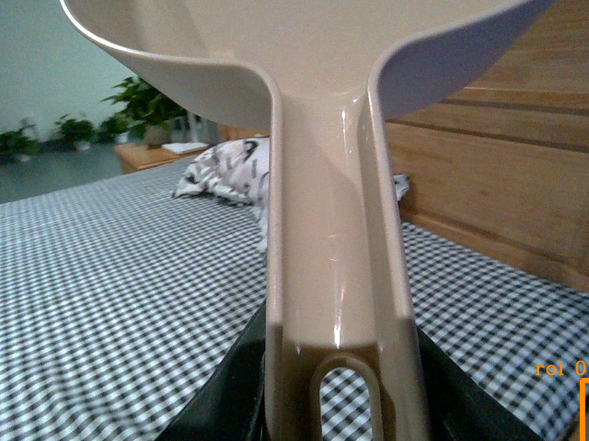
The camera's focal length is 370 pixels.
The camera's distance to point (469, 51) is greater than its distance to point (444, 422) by 4.4 centimeters.
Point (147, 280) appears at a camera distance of 73.2 centimeters.
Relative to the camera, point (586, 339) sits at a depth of 52.9 centimeters.
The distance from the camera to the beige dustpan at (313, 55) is 18.2 centimeters.
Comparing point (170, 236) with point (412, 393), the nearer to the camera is point (412, 393).
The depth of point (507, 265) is 70.9 centimeters.
